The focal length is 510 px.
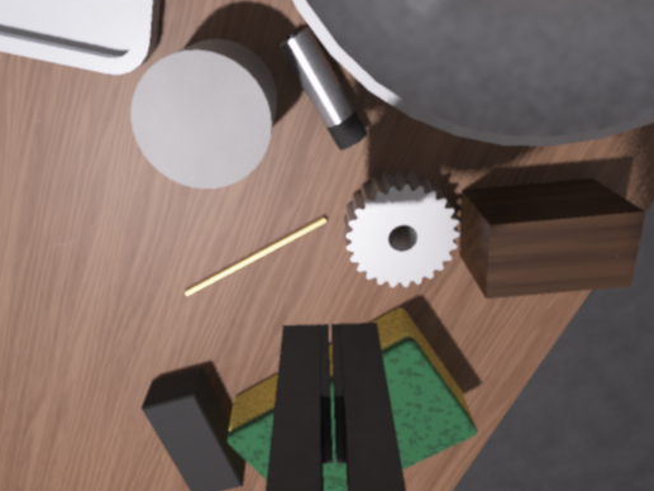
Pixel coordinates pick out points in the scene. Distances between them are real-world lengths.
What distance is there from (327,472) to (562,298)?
0.508ft

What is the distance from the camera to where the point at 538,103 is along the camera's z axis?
175 millimetres

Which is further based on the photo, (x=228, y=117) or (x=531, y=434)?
(x=531, y=434)

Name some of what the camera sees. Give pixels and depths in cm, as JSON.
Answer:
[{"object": "gear", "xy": [406, 244], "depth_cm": 23.8}, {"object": "cylinder", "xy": [205, 113], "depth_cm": 17.5}, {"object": "block", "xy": [549, 238], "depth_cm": 21.0}, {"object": "battery", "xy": [323, 89], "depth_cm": 20.5}]

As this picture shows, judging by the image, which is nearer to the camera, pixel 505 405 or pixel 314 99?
pixel 314 99

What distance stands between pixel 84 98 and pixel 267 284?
12.0 cm

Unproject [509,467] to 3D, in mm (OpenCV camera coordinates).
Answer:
(426, 519, 1231)

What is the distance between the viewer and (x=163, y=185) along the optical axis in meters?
0.235

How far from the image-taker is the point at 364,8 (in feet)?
0.584

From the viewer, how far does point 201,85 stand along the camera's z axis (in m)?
0.171

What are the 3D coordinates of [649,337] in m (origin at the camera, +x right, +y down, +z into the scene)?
(0.663, 0.187, 1.077)

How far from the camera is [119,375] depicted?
283 mm

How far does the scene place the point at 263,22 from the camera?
205 millimetres

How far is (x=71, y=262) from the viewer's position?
9.86 inches

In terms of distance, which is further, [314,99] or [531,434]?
[531,434]

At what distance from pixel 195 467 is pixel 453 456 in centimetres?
15.4

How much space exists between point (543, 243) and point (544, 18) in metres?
0.088

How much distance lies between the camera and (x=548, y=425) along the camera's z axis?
117.6cm
